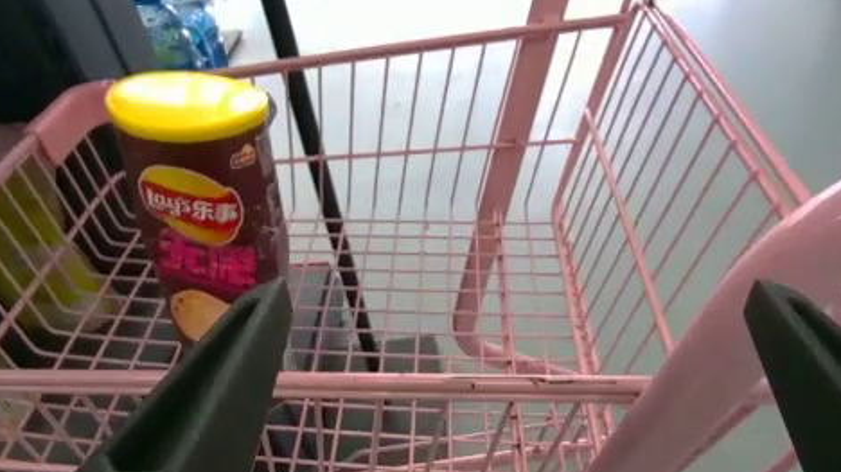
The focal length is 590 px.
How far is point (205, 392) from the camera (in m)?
0.094
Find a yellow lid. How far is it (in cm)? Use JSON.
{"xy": [171, 106], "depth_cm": 22.8}
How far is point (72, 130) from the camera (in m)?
0.386
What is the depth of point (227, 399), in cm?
9.5
